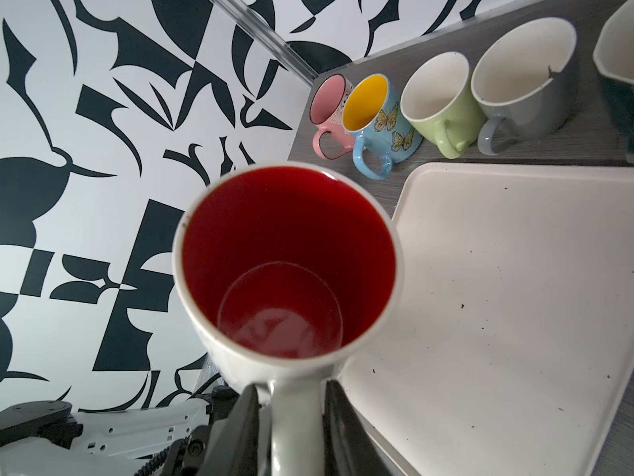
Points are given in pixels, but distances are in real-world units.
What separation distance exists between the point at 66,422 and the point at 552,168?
1.846 ft

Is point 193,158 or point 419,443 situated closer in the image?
point 419,443

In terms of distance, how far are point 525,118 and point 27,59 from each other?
30.78 inches

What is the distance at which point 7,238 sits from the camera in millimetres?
474

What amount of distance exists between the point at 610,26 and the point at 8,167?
2.776ft

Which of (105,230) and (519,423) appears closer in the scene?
(519,423)

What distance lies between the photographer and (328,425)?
7.6 centimetres

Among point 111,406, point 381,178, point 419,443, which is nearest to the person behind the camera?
point 419,443

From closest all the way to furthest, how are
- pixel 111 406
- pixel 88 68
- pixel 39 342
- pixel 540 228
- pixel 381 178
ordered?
pixel 540 228 → pixel 381 178 → pixel 88 68 → pixel 39 342 → pixel 111 406

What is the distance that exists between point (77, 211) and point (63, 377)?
1.235 ft

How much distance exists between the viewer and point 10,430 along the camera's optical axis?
211 millimetres

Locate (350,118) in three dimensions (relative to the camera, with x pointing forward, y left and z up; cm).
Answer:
(44.4, -5.2, 18.3)

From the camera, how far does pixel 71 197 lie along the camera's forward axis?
523 millimetres

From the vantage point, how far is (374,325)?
0.280 ft

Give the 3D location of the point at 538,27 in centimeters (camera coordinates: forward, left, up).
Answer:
(28.4, -21.6, 19.3)

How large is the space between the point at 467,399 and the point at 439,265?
0.153m

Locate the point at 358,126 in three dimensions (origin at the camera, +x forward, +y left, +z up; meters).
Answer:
(0.450, -0.066, 0.172)

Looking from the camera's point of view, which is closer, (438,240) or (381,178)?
(438,240)

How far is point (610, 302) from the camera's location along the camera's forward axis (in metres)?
0.272

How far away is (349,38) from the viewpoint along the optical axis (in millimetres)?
622

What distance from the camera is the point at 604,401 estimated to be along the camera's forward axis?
25.9cm

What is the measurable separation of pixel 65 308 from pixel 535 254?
85.4 centimetres

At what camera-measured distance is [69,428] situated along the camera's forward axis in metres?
0.228
